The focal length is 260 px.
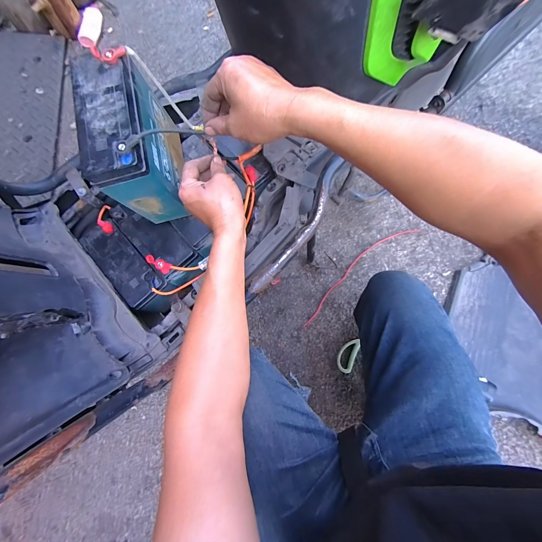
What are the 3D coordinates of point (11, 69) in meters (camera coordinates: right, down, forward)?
(-0.946, -0.736, 0.963)

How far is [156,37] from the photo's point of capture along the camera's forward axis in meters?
1.05

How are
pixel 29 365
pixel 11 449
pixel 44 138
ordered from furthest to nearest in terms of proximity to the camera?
pixel 44 138 → pixel 29 365 → pixel 11 449

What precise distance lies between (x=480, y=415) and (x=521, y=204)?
396mm

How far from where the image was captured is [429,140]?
212 mm

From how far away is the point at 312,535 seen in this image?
328 millimetres

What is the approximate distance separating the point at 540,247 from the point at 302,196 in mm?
399

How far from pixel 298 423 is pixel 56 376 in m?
0.33

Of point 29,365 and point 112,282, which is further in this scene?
point 112,282

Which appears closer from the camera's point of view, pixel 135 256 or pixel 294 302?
pixel 135 256

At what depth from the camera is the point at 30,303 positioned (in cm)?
33.1

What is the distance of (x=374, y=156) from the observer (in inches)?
9.41

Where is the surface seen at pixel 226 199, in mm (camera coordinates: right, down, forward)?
(-57, -92, 337)

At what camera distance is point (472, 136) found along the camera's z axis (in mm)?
202

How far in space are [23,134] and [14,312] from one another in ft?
3.23

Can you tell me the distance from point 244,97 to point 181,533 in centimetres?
36.9

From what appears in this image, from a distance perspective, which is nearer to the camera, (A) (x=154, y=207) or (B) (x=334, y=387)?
(A) (x=154, y=207)

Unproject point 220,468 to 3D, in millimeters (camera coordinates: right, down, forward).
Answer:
(-44, 171, 228)

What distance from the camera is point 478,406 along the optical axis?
0.42 meters

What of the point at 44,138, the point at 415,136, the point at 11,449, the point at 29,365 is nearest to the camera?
the point at 415,136

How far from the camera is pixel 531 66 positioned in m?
0.93

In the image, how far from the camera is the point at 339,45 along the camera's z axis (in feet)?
0.98

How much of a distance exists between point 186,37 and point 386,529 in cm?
148.8
